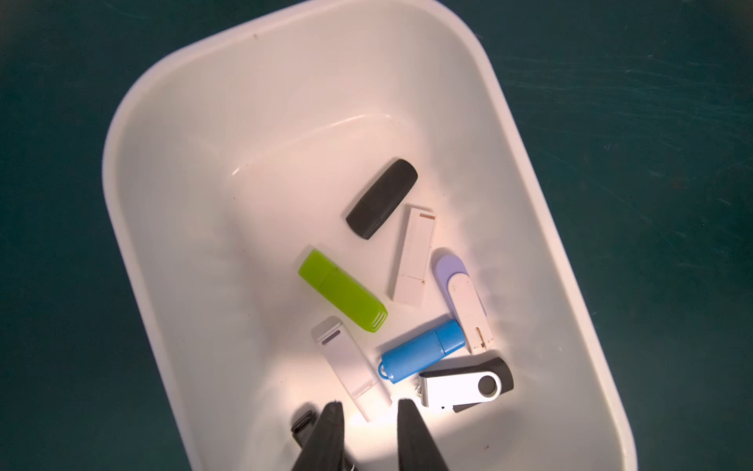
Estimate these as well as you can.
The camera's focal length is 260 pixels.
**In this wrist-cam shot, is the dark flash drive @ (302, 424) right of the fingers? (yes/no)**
no

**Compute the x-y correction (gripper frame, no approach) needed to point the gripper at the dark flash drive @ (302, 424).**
Aligning the claw with the dark flash drive @ (302, 424) in the gripper's frame takes 0.042 metres left and 0.072 metres down.

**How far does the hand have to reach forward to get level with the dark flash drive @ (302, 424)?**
The remaining forward travel before the fingers are even with the dark flash drive @ (302, 424) is 0.033 metres.

